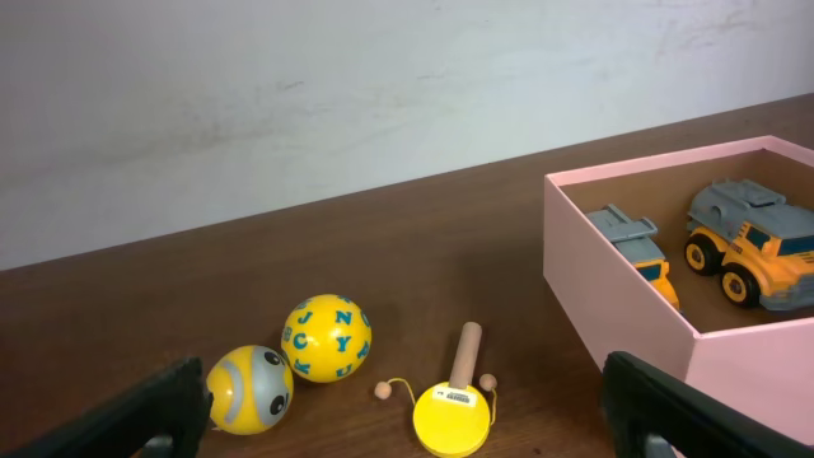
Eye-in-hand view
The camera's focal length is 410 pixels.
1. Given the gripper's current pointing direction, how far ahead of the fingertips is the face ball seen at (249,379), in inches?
4.8 inches
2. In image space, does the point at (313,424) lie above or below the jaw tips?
below
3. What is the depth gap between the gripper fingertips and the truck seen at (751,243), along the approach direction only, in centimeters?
19.2 centimeters
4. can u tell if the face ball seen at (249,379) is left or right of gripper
left
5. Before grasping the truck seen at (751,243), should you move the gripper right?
yes
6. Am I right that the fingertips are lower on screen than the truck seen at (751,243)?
yes
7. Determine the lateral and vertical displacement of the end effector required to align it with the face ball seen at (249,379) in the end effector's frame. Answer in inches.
left: 3.9 inches; down: 5.0 inches
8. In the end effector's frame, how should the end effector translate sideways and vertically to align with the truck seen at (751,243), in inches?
right: 9.8 inches; down: 2.6 inches
